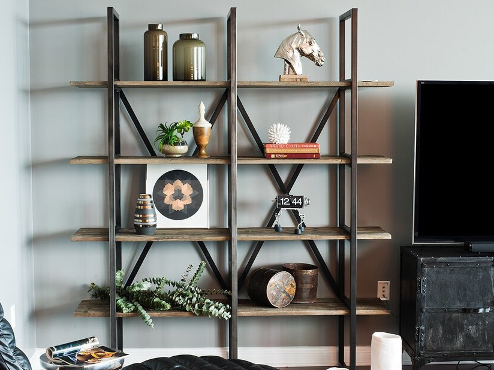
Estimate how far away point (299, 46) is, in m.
3.738
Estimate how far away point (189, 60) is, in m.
3.711
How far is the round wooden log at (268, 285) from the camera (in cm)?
382.4
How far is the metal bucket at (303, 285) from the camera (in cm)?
389.1
